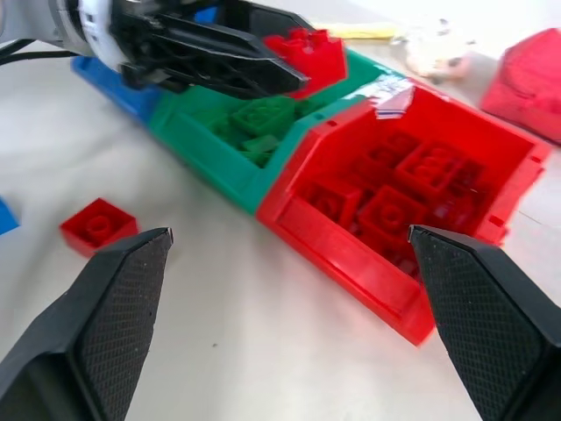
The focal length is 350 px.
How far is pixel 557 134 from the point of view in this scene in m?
0.40

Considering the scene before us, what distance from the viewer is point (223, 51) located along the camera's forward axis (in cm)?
14.8

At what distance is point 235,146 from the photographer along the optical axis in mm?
289

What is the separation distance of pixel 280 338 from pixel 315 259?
0.05 meters

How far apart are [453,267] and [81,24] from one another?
0.20 metres

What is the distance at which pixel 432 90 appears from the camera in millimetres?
281

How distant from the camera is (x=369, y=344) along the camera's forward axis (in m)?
0.20

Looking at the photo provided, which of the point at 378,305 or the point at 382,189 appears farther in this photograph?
the point at 382,189

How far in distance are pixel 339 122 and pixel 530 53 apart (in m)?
0.36

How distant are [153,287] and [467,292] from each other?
7.4cm

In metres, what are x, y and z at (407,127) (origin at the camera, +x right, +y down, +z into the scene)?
(0.113, -0.071, 0.297)

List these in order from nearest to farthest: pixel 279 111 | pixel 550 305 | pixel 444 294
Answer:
pixel 550 305 < pixel 444 294 < pixel 279 111

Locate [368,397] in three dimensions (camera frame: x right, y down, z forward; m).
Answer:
(0.049, 0.100, 0.183)

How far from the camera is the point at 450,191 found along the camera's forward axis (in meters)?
0.25

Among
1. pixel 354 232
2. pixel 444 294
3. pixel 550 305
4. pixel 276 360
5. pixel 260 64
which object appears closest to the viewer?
pixel 550 305

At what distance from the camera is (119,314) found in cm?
6.8

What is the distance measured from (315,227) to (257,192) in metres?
0.04

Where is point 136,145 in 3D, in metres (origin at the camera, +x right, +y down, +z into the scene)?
(-0.123, -0.057, 0.303)

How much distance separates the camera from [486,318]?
0.224ft

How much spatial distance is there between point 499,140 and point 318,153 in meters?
0.15

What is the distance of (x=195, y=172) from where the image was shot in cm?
28.6

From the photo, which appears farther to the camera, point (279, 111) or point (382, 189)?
point (279, 111)

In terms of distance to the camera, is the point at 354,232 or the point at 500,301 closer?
the point at 500,301
